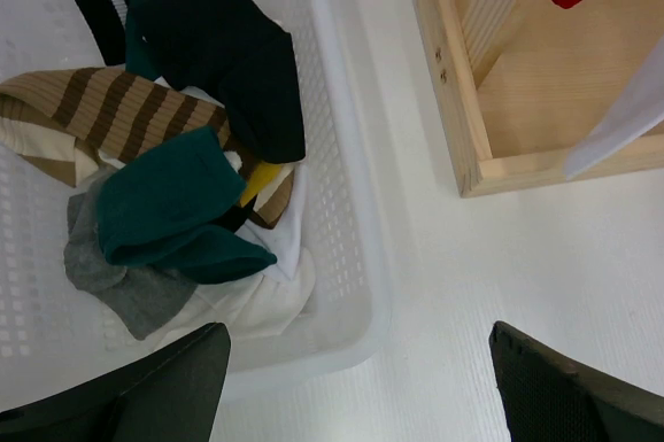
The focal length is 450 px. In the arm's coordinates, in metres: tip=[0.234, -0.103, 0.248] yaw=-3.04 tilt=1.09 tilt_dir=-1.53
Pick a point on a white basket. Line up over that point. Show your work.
White basket: at (48, 338)
Going straight down, the gripper lands at: (333, 352)
Gap right in the image ≈ -0.202 m
Gap up in the image ≈ 0.011 m
Image right, in the arm's axes = (cos(yaw), sin(yaw)) = (cos(-3.04), sin(-3.04)) = (-0.995, -0.101)
Image up, in the arm's axes = (-sin(yaw), cos(yaw)) = (0.101, -0.995)
Move = gap right × image right + gap up × image up = -0.202 × (-0.995, -0.101) + 0.011 × (0.101, -0.995) = (0.202, 0.009) m
New position = tip + move = (0.234, -0.103) + (0.202, 0.009) = (0.436, -0.094) m
Distance to move = √(0.202² + 0.009²) = 0.202 m
Lined up to begin with (within 0.02 m)? 0.202 ≥ 0.02, so no
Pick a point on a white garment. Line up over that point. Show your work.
White garment: at (257, 307)
Going straight down, the gripper lands at: (333, 352)
Gap right in the image ≈ -0.057 m
Gap up in the image ≈ 0.040 m
Image right, in the arm's axes = (cos(yaw), sin(yaw)) = (cos(-3.04), sin(-3.04)) = (-0.995, -0.101)
Image up, in the arm's axes = (-sin(yaw), cos(yaw)) = (0.101, -0.995)
Move = gap right × image right + gap up × image up = -0.057 × (-0.995, -0.101) + 0.040 × (0.101, -0.995) = (0.061, -0.034) m
New position = tip + move = (0.234, -0.103) + (0.061, -0.034) = (0.295, -0.137) m
Distance to move = √(0.061² + (-0.034)²) = 0.070 m
Lined up to begin with (within 0.02 m)? 0.070 ≥ 0.02, so no
